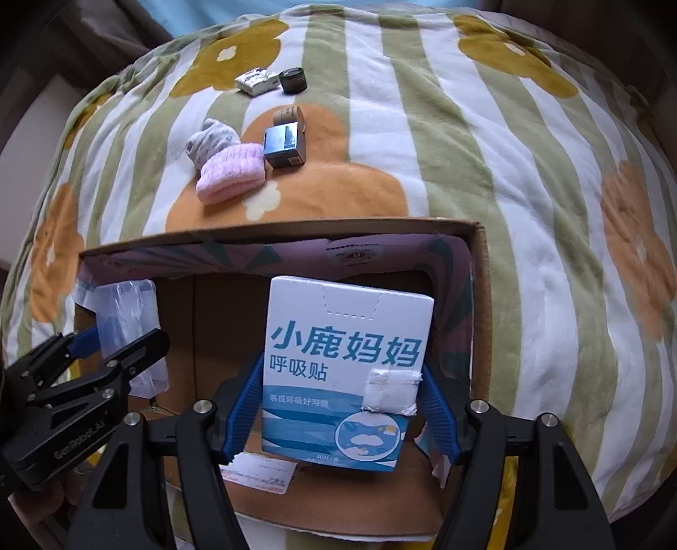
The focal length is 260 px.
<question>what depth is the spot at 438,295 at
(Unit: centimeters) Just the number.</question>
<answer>17.4</answer>
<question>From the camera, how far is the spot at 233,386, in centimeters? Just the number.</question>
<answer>8.5</answer>
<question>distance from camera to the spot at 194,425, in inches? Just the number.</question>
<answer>2.5</answer>
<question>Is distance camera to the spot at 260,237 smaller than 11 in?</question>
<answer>yes</answer>
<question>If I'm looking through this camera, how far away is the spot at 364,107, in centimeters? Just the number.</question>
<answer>25.9</answer>
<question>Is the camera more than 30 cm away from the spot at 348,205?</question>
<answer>no</answer>
